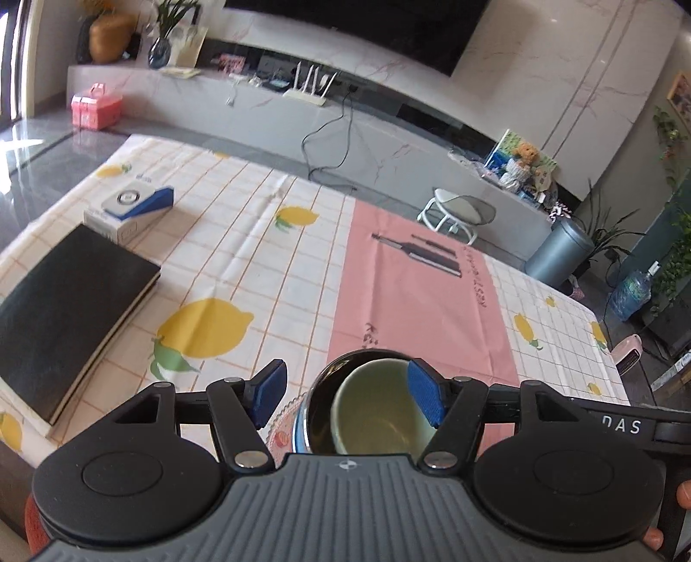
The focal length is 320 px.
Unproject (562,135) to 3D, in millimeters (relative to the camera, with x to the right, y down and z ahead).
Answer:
(1242, -881, 1387)

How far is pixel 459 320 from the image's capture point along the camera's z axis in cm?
46.1

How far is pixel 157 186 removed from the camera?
0.378 metres

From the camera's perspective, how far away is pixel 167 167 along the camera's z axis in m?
0.465

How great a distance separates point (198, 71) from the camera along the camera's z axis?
129.1cm

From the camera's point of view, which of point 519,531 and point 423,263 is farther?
point 423,263

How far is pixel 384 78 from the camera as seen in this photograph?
4.558 feet

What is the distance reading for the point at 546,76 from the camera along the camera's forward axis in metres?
1.188

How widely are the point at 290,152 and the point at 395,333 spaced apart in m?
1.343

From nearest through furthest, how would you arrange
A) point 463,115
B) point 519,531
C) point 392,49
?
point 519,531, point 392,49, point 463,115

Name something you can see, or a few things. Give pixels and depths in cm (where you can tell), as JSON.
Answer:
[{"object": "black book", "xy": [65, 311]}, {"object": "blue-and-white box", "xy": [130, 208], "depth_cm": 33.2}, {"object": "patterned plate", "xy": [283, 417], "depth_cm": 26.1}, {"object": "pale green bowl", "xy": [380, 407], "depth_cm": 21.9}, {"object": "steel bowl", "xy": [322, 389], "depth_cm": 18.5}]

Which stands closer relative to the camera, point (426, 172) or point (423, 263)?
point (423, 263)

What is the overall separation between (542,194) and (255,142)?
5.229 feet

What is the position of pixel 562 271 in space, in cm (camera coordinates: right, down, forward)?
(115.9, -9.4, 145.3)

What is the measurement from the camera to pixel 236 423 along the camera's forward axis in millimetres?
74

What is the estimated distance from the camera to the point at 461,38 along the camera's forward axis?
1.097 metres

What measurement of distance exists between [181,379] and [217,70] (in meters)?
1.765

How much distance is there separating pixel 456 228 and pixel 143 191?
1.456 metres
